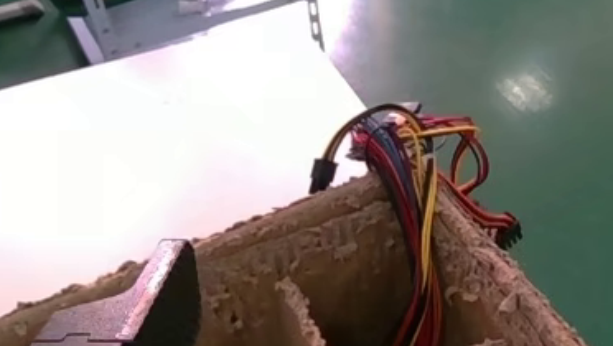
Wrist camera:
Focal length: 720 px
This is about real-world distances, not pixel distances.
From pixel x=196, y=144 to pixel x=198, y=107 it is 0.07 m.
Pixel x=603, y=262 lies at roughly 1.47 m from the camera.
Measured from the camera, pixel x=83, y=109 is 0.94 m away.
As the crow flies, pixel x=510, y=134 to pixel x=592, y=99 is 0.28 m.
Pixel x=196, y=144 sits 0.87 m from the camera.
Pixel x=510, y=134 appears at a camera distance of 1.80 m.
